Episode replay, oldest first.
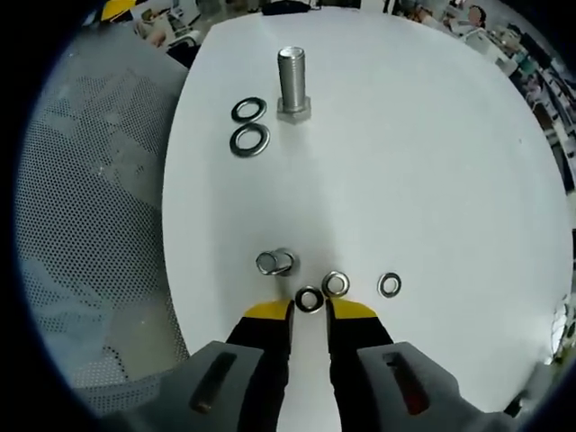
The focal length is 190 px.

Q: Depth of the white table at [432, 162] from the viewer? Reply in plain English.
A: The z-distance from the camera to the white table at [432, 162] is 150 millimeters.
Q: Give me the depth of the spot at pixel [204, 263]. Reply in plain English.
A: The picture puts the spot at pixel [204, 263] at a depth of 133 millimeters.
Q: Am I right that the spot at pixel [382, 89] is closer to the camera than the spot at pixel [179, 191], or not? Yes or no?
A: no
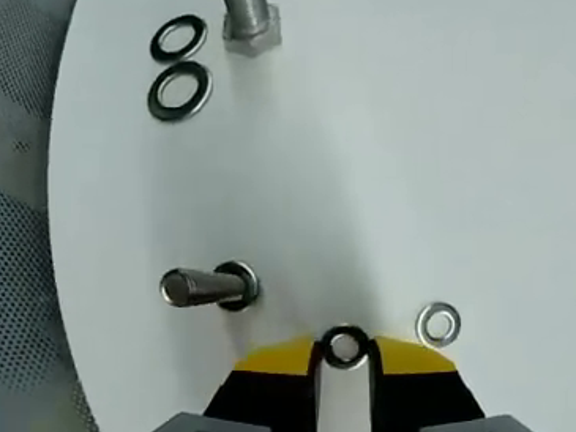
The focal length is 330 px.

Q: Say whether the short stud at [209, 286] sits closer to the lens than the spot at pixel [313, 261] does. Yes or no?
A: yes
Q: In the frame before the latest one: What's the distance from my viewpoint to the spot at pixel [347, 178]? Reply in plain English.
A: The depth at the spot at pixel [347, 178] is 146 millimeters.
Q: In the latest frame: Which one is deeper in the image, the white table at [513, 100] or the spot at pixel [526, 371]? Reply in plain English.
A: Between the white table at [513, 100] and the spot at pixel [526, 371], the one that lies farther from the camera is the white table at [513, 100].
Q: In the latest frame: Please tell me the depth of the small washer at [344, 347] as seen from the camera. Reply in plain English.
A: Seen from the camera, the small washer at [344, 347] lies at a depth of 126 millimeters.
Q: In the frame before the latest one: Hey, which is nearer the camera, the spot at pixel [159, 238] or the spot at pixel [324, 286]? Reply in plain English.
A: Checking the spot at pixel [159, 238] against the spot at pixel [324, 286], the one with less depth is the spot at pixel [324, 286].
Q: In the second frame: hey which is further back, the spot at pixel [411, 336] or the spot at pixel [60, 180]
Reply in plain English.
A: Between the spot at pixel [411, 336] and the spot at pixel [60, 180], the greater distance from the camera belongs to the spot at pixel [60, 180].
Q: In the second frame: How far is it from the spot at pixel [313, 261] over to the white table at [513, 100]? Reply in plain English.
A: distance from the spot at pixel [313, 261] to the white table at [513, 100] is roughly 135 millimeters
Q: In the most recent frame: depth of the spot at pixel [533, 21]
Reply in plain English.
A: The z-distance from the camera to the spot at pixel [533, 21] is 150 millimeters.
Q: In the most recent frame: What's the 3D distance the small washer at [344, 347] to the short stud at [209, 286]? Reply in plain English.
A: The actual distance between the small washer at [344, 347] and the short stud at [209, 286] is close to 67 millimeters.
